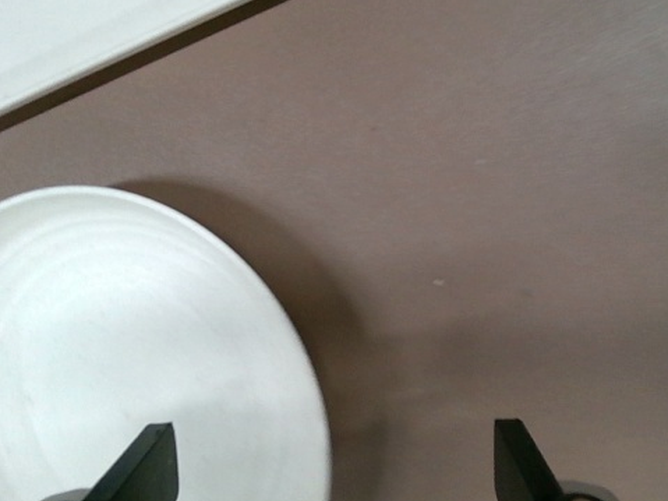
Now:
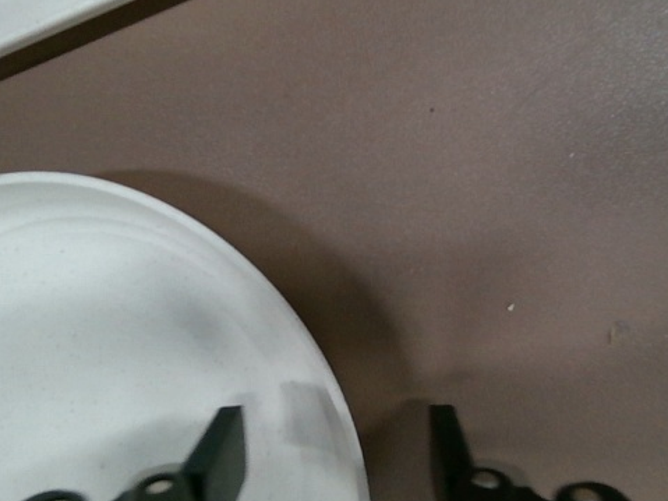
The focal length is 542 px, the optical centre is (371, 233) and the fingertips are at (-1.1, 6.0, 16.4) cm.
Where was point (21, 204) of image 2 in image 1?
[59, 210]
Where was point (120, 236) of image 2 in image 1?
[137, 234]
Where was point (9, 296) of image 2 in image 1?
[51, 283]
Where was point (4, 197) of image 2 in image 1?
[46, 205]
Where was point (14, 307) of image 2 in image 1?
[56, 292]
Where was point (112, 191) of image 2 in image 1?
[128, 199]
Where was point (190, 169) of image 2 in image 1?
[189, 179]
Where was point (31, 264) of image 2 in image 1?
[68, 257]
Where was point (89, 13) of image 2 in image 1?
[108, 61]
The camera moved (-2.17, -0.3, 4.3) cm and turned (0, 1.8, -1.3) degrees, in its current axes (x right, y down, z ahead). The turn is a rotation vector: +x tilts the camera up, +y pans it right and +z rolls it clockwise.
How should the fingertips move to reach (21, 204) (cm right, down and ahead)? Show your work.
Same point in image 1: (59, 210)
Lens distortion: small
Without the rotation = (59, 210) rotated by (0, -1.8, 1.3) degrees = (37, 202)
Shift in x = 37 − 21 = 16 px
Pixels from centre = 37 − 371 = -334 px
Depth = (focal length × move right − pixels from centre × move ahead) / shift = (542 × (-2.17) − (-334) × 4.3) / 16 = (-1176.14 − (-1436.2)) / 16 = 260.06 / 16 = 16.3 cm
Right of the camera = (x − centre x) × depth / focal length = (21 − 371) × 16.3 / 542 = -10.5 cm
Down from the camera = (y − centre y) × depth / focal length = (204 − 233) × 16.3 / 542 = -0.9 cm
Offset = (right, down, depth) − fingertips = (-10.5, -0.9, 16.3) − (-1.1, 6.0, 16.4) = (-9.4, -6.9, -0.1) cm
Is that point where the fingertips would close? no
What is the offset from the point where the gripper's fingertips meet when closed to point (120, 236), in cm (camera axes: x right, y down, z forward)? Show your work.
Same point in image 1: (137, 234)
Lens distortion: small
Without the rotation = (137, 234) rotated by (0, -1.8, 1.3) degrees = (117, 228)
Shift in y = 228 − 236 = -8 px, too small to triangulate
Estimated depth ≈ 16.2 cm
Right of the camera = (x − centre x) × depth / focal length = (120 − 371) × 16.2 / 542 = -7.5 cm
Down from the camera = (y − centre y) × depth / focal length = (236 − 233) × 16.2 / 542 = 0.1 cm
Offset = (right, down, depth) − fingertips = (-7.5, 0.1, 16.2) − (-1.1, 6.0, 16.4) = (-6.4, -5.9, -0.2) cm
Is that point where the fingertips would close? no
